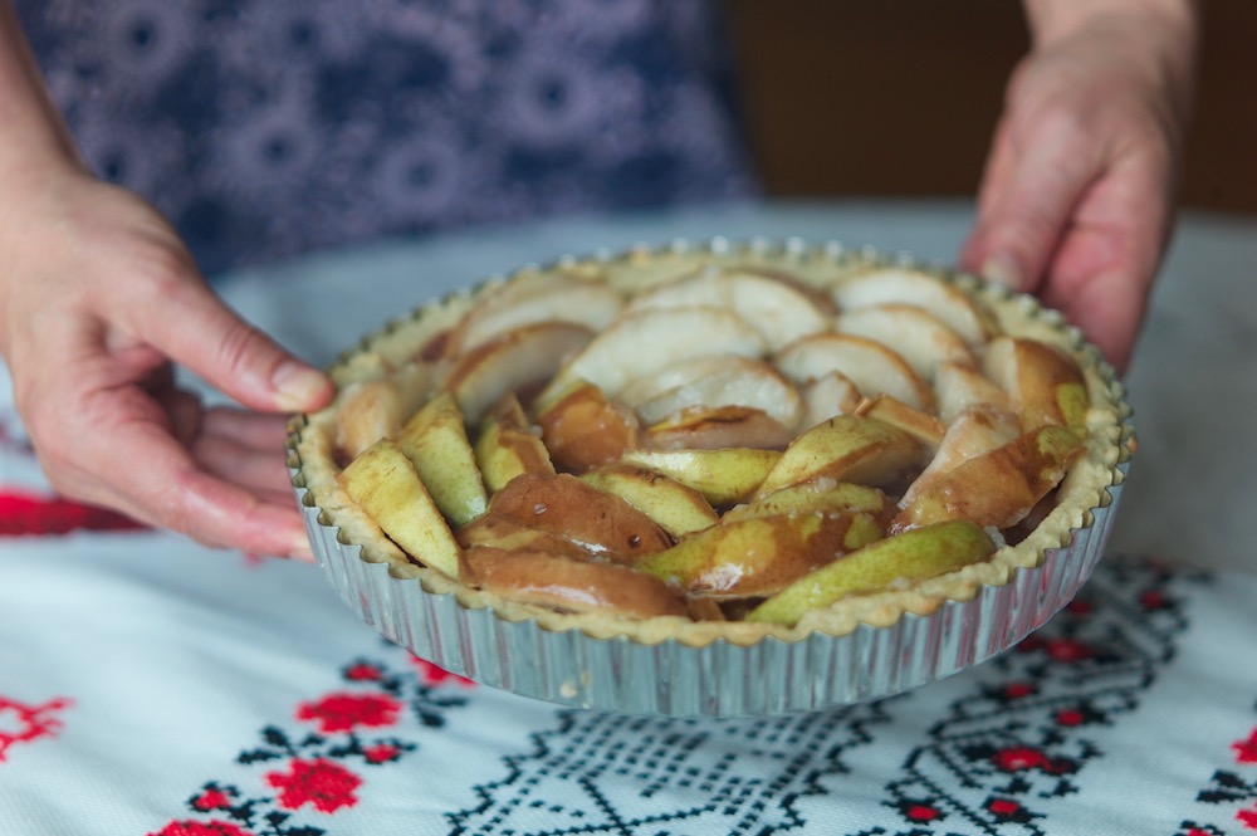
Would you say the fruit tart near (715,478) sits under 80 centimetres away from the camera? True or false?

true

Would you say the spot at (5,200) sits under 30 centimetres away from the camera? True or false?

false

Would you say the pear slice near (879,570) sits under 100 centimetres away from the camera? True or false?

true

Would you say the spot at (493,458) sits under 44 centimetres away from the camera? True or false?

false

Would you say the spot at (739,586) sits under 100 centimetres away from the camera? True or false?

true

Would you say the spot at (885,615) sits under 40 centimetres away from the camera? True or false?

false

